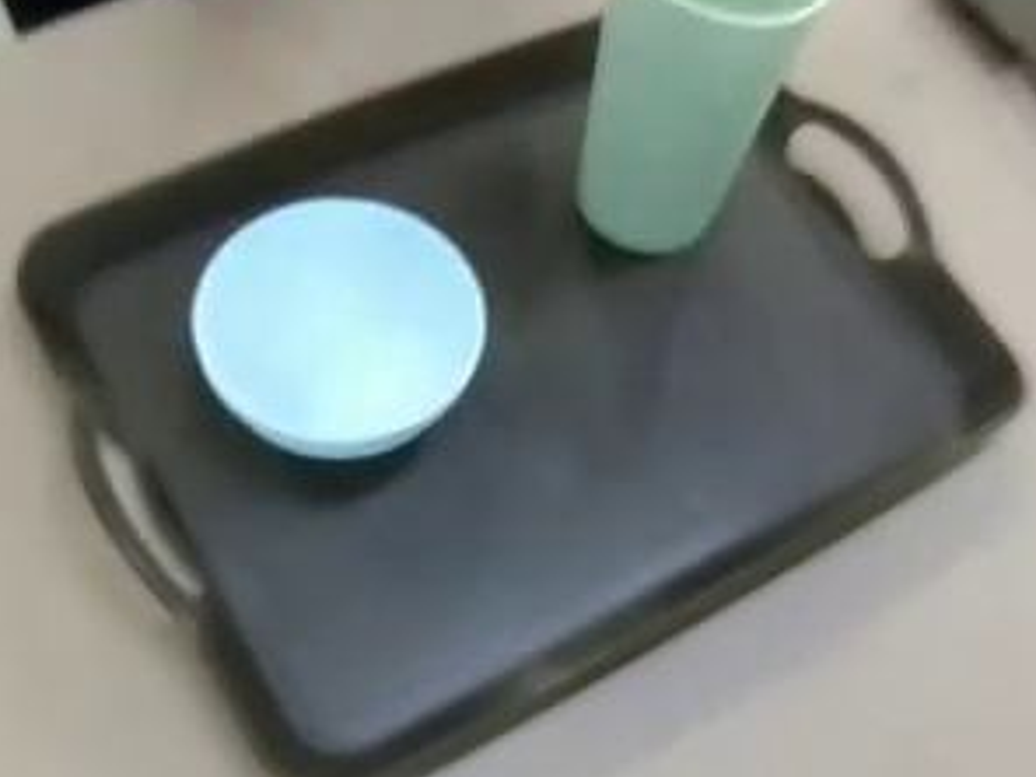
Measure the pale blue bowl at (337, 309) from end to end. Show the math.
Actual size ≈ 11.4 cm
Edge pixels: (243, 230), (433, 421)
Size in pixels = √((433 − 243)² + (421 − 230)²) = 269 px
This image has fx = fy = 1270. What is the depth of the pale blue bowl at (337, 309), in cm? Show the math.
Distance = focal length × actual size / size in pixels = 1270 × 11.4 / 269 = 53.8 cm
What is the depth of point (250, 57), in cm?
63.9
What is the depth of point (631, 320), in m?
0.57
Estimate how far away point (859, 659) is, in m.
0.54
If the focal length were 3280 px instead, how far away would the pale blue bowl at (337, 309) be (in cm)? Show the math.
Distance = focal length × actual size / size in pixels = 3280 × 11.4 / 269 = 139.0 cm
